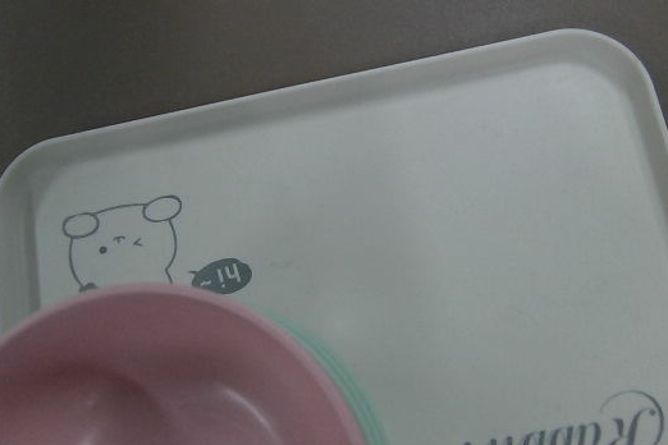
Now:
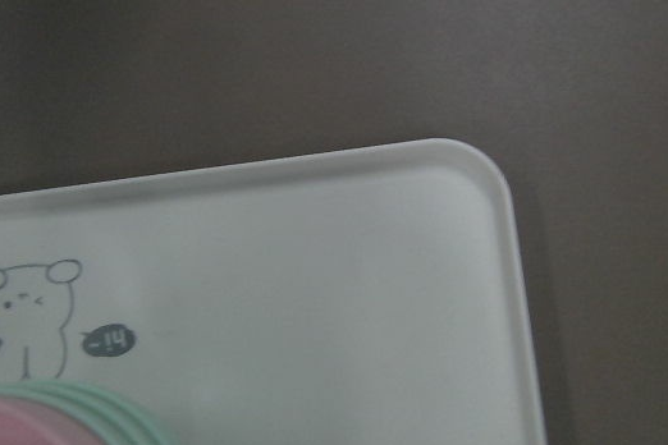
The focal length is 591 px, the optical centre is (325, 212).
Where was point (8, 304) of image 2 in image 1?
[103, 249]
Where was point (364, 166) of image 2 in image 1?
[483, 67]
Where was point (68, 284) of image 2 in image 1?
[168, 222]
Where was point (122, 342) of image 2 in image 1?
[237, 277]
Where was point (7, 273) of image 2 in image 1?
[98, 216]
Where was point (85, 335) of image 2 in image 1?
[194, 274]
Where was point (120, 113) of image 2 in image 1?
[207, 38]
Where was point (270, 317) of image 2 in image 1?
[399, 235]
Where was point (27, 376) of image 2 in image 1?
hidden
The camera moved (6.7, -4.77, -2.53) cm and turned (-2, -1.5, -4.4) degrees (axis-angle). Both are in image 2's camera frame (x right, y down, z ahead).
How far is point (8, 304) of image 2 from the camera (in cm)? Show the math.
Same point in image 1: (103, 249)
Lens distortion: small
With the camera's turn undone = (103, 249) rotated by (2, 1.5, 4.4) degrees = (119, 212)
Parallax in x = 119 − 8 = 111 px
Pixels from centre = 119 − 325 = -206 px
Depth = (focal length × move right − pixels from centre × move ahead) ÷ parallax = (591 × 6.7 − (-206) × (-2.53)) ÷ 111 = (3959.7 − 521.18) ÷ 111 = 3438.52 ÷ 111 = 31.0 cm
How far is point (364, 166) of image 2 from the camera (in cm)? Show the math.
Same point in image 1: (483, 67)
Lens distortion: small
With the camera's turn undone = (483, 67) rotated by (2, 1.5, 4.4) degrees = (513, 57)
Parallax in x = 513 − 364 = 149 px
Pixels from centre = 513 − 325 = 188 px
Depth = (focal length × move right − pixels from centre × move ahead) ÷ parallax = (591 × 6.7 − 188 × (-2.53)) ÷ 149 = (3959.7 − (-475.64)) ÷ 149 = 4435.34 ÷ 149 = 29.8 cm
